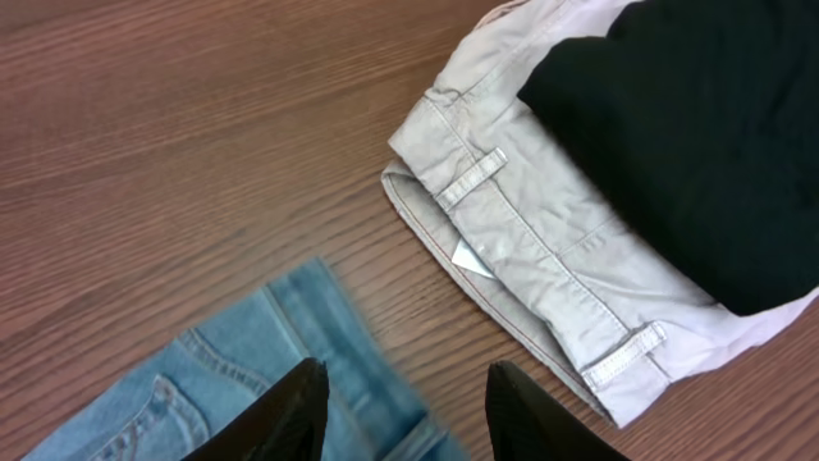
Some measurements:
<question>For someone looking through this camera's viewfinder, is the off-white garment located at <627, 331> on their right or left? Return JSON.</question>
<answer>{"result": "right"}</answer>
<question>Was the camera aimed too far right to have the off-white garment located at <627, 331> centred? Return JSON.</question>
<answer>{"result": "no"}</answer>
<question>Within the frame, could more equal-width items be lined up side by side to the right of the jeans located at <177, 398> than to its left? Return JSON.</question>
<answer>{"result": "yes"}</answer>
